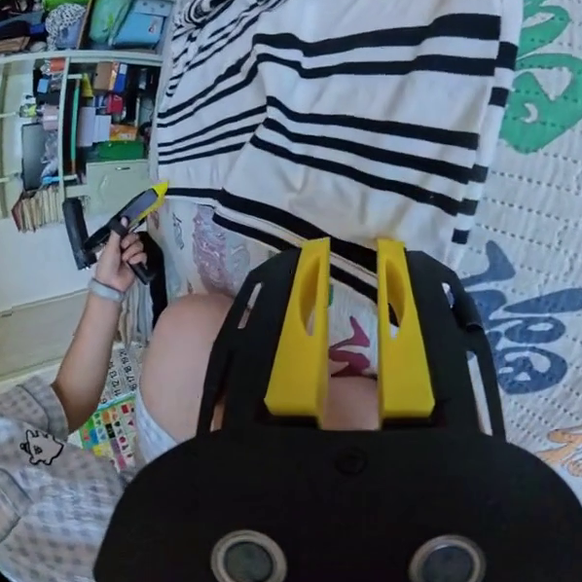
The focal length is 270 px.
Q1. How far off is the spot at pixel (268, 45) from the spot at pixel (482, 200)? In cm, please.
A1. about 21.8 cm

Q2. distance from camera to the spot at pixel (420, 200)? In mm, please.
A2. about 122 mm

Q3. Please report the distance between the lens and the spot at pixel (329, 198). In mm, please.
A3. about 174 mm

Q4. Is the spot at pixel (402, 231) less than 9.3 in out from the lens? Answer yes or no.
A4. yes

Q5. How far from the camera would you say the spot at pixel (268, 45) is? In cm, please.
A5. about 17.7 cm

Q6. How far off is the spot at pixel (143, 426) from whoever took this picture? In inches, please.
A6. about 13.1 in

